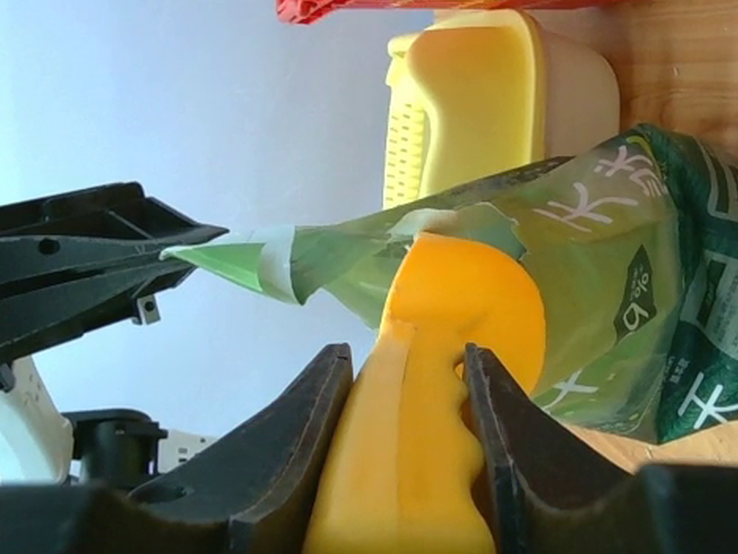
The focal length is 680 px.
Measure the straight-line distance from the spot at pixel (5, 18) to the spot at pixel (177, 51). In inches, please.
approximately 7.9 in
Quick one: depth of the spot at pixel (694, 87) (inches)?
approximately 16.3 in
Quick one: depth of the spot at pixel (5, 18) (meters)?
approximately 0.842 m
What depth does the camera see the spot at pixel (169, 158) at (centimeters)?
approximately 92.9 cm
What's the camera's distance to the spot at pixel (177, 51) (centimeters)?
approximately 89.4 cm
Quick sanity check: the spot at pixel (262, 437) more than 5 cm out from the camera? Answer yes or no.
yes
